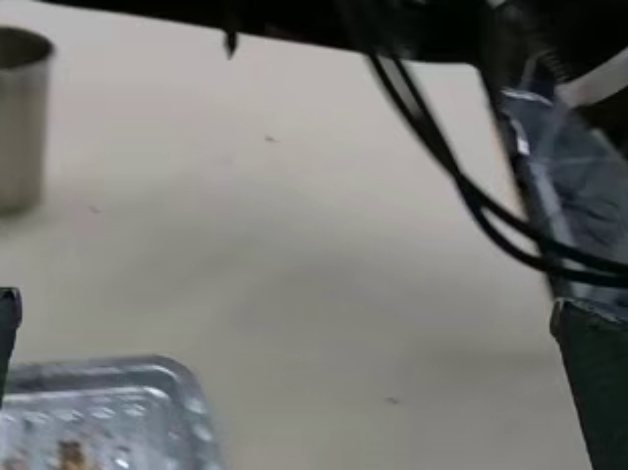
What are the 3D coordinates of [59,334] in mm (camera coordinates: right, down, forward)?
(-112, 43, 336)

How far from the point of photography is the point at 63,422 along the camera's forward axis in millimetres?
290

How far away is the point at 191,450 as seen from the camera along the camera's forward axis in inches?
11.43

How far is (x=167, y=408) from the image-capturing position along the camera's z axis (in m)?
0.307

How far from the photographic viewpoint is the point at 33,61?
1.306 feet

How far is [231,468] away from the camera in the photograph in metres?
0.292

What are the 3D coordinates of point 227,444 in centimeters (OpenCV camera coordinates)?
(-3.4, 8.1, 30.1)

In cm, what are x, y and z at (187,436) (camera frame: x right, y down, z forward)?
(-4.8, 7.7, 29.6)

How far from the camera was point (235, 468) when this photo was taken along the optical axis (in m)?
0.292

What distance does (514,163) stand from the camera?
55.0cm

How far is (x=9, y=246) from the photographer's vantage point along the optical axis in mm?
387

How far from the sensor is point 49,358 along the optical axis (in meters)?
0.322

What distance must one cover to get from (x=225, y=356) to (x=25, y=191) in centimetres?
14.8
